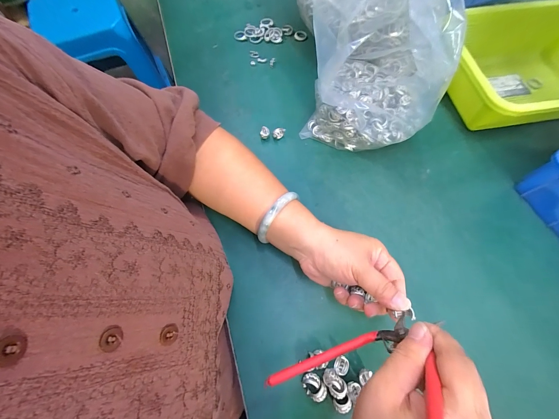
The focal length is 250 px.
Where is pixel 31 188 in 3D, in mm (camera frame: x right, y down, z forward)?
(-136, -12, 136)

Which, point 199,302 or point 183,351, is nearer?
point 183,351

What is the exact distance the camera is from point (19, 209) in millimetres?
132

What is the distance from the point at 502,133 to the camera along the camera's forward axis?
1.259ft

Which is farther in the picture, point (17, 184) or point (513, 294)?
point (513, 294)

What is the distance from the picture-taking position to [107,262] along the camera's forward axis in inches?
6.22

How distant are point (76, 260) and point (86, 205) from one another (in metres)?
0.034

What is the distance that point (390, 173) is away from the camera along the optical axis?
1.164 feet

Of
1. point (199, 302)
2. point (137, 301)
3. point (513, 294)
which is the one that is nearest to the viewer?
point (137, 301)

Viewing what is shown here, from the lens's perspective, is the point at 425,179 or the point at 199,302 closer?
the point at 199,302

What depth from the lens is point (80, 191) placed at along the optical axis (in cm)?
15.3

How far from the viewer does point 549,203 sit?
317 millimetres

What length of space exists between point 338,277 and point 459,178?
0.256 meters

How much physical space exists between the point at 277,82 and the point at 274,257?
0.291 m

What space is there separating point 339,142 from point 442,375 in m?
0.292

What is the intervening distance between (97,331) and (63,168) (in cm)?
10.0

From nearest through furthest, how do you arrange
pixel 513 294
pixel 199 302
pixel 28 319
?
pixel 28 319
pixel 199 302
pixel 513 294

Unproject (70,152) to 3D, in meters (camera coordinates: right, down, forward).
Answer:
(-0.133, -0.036, 0.158)

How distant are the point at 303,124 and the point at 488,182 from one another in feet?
0.916

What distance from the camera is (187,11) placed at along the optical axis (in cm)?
47.0

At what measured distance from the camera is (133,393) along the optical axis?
0.154 meters

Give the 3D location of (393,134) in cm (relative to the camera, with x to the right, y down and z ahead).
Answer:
(14.9, -9.7, 32.1)

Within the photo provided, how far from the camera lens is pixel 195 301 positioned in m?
0.202
